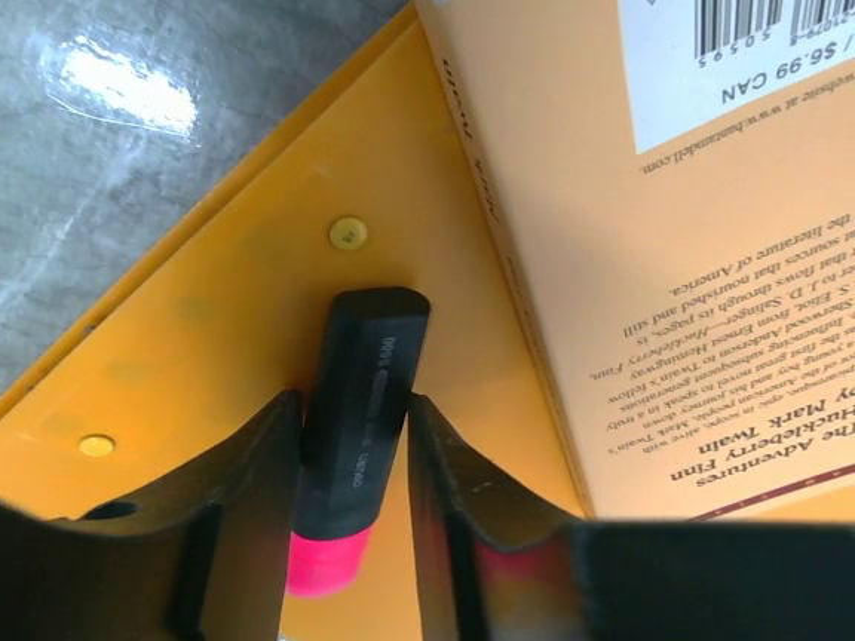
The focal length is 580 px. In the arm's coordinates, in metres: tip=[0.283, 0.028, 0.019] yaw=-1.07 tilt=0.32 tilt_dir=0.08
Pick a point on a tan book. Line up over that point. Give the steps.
Tan book: at (655, 125)
Going straight down, the gripper lands at: (354, 405)
Gap right in the picture ≈ 0.051 m
Gap up in the picture ≈ 0.074 m
Picture right, in the arm's axes = (cos(yaw), sin(yaw)) = (cos(-1.07), sin(-1.07)) = (0.480, -0.877)
Picture up, in the arm's axes = (-sin(yaw), cos(yaw)) = (0.877, 0.480)
Move = gap right * picture right + gap up * picture up = 0.051 * (0.480, -0.877) + 0.074 * (0.877, 0.480) = (0.089, -0.009) m
Target = tip + move = (0.283, 0.028) + (0.089, -0.009) = (0.372, 0.019) m
Length of the move = sqrt(0.089^2 + (-0.009)^2) = 0.089 m
Lined up before moving (within 0.02 m)? 0.089 >= 0.02, so no
